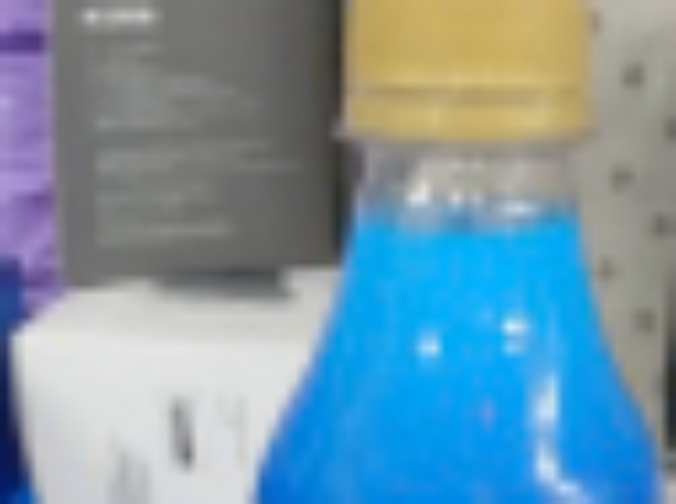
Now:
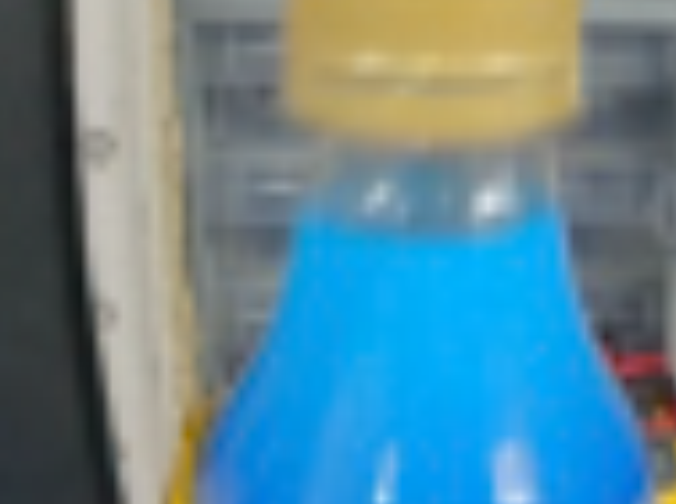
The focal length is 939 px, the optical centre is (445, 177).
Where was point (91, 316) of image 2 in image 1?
out of view
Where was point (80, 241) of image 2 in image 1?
out of view
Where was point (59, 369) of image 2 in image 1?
out of view
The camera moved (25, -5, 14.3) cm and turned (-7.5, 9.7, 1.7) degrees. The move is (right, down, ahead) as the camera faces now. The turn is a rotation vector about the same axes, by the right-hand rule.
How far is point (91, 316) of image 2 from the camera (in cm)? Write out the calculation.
Same point in image 1: out of view, so can't triangulate
Estimated depth: about 26.9 cm
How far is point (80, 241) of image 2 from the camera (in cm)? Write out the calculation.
Same point in image 1: out of view, so can't triangulate
Estimated depth: about 26.0 cm
